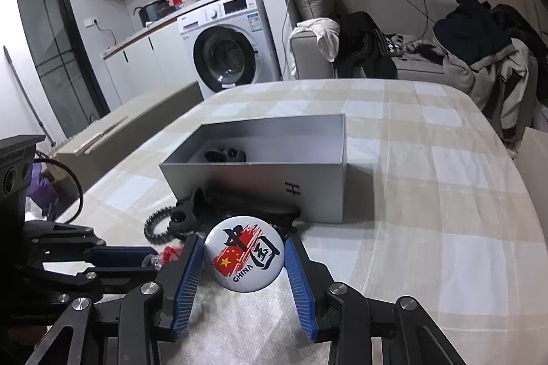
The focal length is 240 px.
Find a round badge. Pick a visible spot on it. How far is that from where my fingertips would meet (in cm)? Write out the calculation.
Where the fingertips would meet: at (247, 246), depth ≈ 12.9 cm
Round badge: at (243, 253), depth ≈ 11.8 cm
Ahead = object depth − fingertip depth = 11.8 − 12.9 = -1.1 cm
Right of the fingertips ≈ -0.2 cm
Down from the fingertips ≈ 0.1 cm
Distance = √(ahead² + right² + down²) = √((-1.1)² + (-0.2)² + 0.1²) = 1.1 cm
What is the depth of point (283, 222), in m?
0.204
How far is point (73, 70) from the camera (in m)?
1.704
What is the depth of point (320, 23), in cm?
92.7
